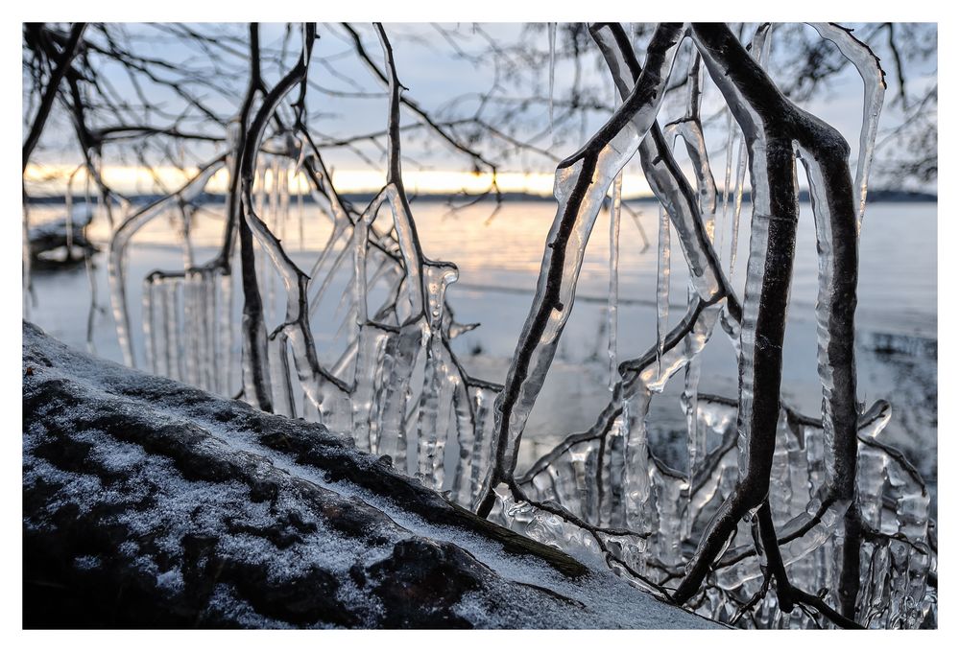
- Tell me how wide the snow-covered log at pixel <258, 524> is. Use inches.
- The width across the snow-covered log at pixel <258, 524> works out to 13.1 in.
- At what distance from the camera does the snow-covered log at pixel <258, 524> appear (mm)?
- The snow-covered log at pixel <258, 524> has a depth from the camera of 1395 mm.
